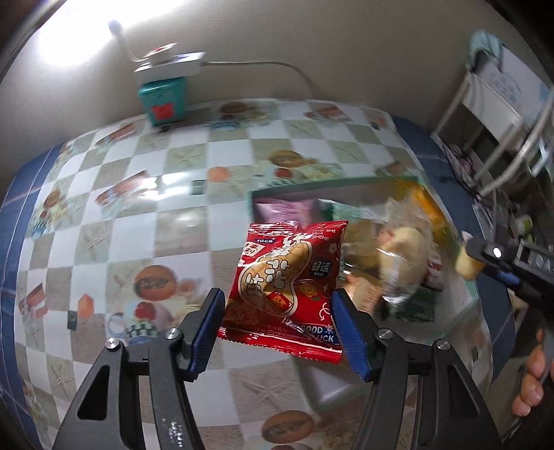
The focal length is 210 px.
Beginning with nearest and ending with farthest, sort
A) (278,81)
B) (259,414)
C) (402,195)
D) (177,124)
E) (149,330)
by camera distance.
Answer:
(259,414) → (149,330) → (402,195) → (177,124) → (278,81)

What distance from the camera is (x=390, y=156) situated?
0.351 m

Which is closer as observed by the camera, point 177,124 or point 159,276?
point 159,276

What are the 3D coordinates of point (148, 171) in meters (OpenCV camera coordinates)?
(-0.188, -0.097, 0.262)

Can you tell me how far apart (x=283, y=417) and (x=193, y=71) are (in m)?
0.475

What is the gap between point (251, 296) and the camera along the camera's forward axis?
0.346ft

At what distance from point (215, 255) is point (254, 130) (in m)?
0.229

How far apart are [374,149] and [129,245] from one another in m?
0.429

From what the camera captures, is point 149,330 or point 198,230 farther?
point 198,230

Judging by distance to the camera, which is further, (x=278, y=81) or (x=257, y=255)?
(x=278, y=81)

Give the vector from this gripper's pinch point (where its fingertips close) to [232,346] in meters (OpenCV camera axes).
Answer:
(-0.041, 0.069, 0.051)

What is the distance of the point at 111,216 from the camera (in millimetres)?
222

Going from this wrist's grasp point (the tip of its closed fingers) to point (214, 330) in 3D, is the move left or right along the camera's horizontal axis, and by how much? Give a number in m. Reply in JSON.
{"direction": "left", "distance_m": 0.028}

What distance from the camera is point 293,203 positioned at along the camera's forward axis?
0.739 ft

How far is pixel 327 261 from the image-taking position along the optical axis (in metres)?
0.119

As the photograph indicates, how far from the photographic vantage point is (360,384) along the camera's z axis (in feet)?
0.571

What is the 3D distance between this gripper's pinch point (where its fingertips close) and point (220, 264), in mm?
106

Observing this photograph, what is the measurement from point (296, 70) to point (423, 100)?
1.330 ft

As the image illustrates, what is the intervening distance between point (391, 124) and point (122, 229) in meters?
0.572

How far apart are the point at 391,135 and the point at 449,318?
15.40 inches

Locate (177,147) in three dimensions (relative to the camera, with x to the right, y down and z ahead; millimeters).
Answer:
(-157, -143, 290)

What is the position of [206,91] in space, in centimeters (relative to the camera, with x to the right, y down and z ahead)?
(-14.2, -29.8, 34.3)

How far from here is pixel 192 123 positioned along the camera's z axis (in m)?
0.324

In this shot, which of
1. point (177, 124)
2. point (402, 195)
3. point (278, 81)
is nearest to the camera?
point (402, 195)

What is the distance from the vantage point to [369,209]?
0.912 ft

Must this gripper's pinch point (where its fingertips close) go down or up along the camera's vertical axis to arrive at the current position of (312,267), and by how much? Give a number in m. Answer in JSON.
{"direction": "up", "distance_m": 0.019}

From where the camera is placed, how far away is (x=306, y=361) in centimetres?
18.1
